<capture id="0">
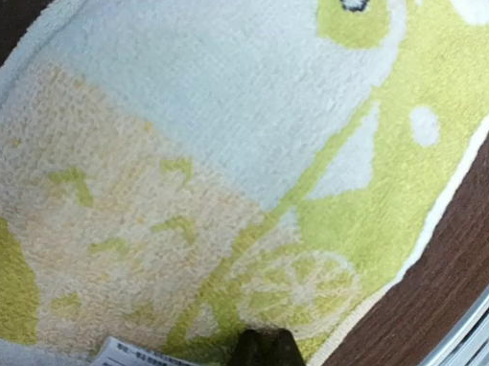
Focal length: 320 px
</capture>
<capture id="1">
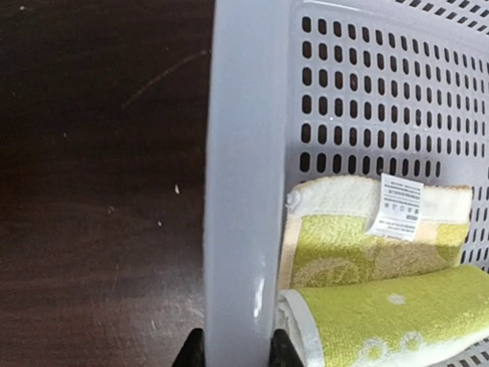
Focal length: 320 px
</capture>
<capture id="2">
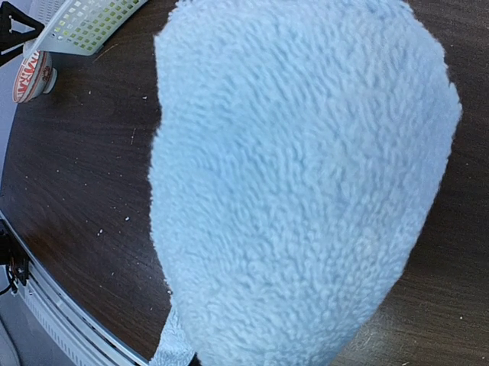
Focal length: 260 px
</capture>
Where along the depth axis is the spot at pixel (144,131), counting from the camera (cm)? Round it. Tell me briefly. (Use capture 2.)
Maybe 25 cm.
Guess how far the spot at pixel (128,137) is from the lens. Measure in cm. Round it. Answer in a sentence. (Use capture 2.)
The spot at pixel (128,137) sits about 26 cm away.
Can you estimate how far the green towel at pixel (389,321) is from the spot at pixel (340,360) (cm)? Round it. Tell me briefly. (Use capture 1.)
Estimated: 3 cm.
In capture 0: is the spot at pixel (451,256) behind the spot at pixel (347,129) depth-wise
Yes
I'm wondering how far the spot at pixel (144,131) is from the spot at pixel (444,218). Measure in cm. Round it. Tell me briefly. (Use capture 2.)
Approximately 29 cm.
